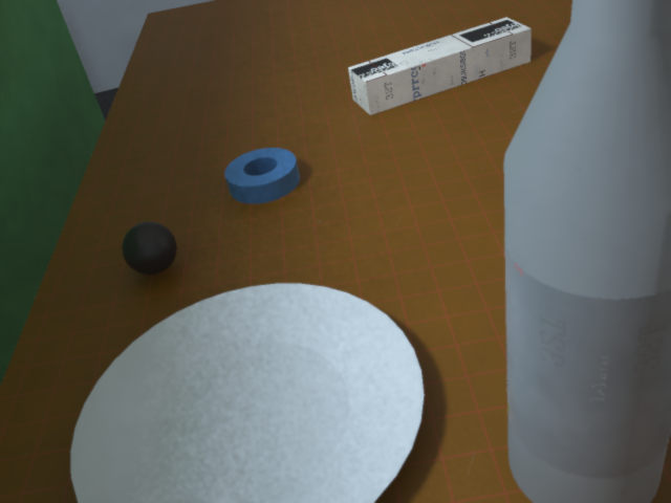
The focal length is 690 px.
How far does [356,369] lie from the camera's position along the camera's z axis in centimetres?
43.1

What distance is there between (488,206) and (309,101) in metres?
0.295

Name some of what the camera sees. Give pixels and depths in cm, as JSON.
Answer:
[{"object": "plate", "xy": [254, 405], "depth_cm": 42.7}, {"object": "ball", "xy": [149, 247], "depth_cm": 53.1}, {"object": "box", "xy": [439, 65], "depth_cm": 71.8}]

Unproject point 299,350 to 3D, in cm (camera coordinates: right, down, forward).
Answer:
(-2.4, 6.6, 45.8)

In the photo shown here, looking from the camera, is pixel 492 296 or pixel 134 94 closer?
pixel 492 296

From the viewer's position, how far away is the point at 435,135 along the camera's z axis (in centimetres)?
66.4

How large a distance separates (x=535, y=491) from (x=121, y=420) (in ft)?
0.810

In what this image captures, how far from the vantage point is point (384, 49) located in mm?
855

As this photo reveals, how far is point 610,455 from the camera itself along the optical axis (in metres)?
0.301

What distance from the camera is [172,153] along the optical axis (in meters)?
0.725

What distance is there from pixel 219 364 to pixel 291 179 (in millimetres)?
218

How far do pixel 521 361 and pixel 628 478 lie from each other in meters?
0.078

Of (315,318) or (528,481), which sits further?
(315,318)

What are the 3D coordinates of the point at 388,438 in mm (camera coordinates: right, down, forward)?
(29, 103, 379)

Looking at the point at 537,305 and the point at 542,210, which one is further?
the point at 537,305

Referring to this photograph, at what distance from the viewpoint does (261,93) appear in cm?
81.0

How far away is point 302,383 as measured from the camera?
0.435m

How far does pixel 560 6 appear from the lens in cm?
87.2
